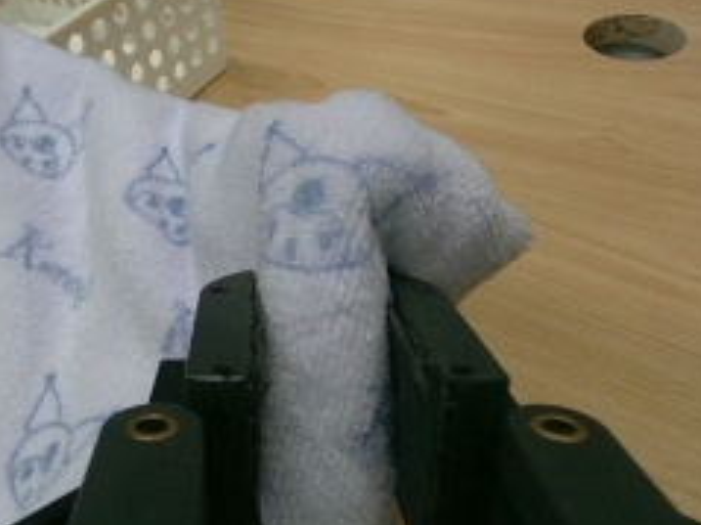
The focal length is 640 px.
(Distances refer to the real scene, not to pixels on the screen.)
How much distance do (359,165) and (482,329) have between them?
0.155 metres

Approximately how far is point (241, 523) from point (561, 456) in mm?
37

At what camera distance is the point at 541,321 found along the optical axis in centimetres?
24.1

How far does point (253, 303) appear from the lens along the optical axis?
0.292 ft

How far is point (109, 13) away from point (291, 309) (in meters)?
0.245

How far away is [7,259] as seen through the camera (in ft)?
0.411

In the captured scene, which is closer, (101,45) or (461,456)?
(461,456)

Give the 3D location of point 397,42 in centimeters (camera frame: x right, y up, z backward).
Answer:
(2.6, 12.9, -38.5)

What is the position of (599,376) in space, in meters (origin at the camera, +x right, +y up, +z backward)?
(0.081, -0.038, -0.224)

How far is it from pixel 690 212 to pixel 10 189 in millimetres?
252

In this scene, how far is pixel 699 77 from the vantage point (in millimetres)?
340

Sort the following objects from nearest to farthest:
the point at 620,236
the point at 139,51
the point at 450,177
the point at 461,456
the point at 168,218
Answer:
the point at 461,456 → the point at 450,177 → the point at 168,218 → the point at 620,236 → the point at 139,51

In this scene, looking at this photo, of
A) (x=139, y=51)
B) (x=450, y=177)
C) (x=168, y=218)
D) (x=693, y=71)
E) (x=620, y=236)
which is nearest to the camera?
(x=450, y=177)

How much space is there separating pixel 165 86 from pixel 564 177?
0.201 m

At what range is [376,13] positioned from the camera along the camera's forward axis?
41.1cm

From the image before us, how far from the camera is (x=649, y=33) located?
14.65 inches

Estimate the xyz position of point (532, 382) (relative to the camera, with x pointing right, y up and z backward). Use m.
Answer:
(0.060, -0.040, -0.223)

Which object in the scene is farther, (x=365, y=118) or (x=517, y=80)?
(x=517, y=80)

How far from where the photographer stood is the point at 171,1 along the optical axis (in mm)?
309

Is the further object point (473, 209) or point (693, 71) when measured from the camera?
point (693, 71)

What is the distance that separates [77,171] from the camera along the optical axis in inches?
5.83

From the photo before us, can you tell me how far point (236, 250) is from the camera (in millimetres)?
112

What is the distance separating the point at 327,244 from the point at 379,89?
27.9 cm
